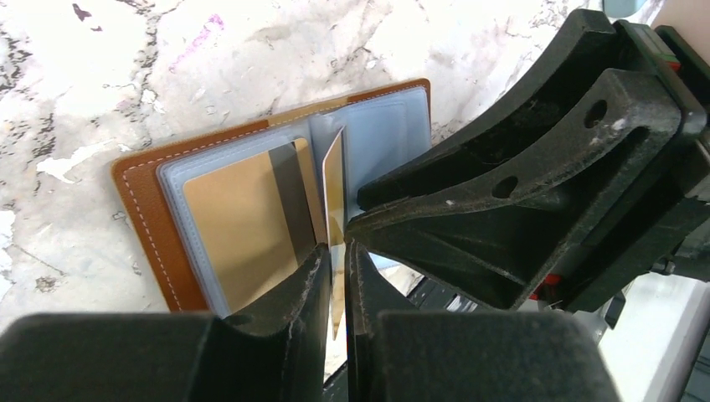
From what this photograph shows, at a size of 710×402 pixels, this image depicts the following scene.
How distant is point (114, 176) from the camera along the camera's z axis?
4.54 inches

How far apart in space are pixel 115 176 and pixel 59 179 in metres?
0.016

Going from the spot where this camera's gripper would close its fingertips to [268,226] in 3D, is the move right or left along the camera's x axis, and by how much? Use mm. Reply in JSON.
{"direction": "left", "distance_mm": 30}

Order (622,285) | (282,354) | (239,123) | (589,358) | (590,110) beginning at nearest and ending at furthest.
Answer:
1. (589,358)
2. (282,354)
3. (590,110)
4. (622,285)
5. (239,123)

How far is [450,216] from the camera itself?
0.464ft

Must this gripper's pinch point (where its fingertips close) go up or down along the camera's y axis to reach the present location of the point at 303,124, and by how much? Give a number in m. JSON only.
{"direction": "up", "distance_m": 0.053}

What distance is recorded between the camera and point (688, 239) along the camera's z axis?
0.110 m

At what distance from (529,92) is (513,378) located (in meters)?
0.126

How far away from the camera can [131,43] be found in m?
0.114

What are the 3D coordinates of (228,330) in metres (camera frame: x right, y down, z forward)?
(-0.014, 0.014, 0.039)

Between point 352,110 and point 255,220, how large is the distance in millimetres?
67

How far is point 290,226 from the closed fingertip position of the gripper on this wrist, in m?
0.025

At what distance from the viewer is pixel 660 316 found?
2041mm

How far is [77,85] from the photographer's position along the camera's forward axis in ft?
0.355

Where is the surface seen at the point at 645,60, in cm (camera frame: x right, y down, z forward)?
(7.9, -4.0, 9.9)

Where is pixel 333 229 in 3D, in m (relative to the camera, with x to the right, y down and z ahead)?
(-0.011, 0.011, 0.161)

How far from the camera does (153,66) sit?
120 millimetres

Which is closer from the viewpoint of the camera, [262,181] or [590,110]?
[590,110]

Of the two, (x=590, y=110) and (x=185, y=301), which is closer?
(x=590, y=110)

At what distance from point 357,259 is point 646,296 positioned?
2.687 meters

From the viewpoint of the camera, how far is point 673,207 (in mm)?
93

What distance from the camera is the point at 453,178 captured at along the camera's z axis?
0.161 m

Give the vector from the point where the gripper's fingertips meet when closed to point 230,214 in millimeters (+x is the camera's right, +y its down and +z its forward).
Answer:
(-41, -15, -12)

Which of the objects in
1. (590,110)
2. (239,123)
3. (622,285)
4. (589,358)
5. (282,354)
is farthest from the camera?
(239,123)

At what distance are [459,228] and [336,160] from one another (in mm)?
61

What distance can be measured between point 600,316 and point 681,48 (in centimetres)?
70.4
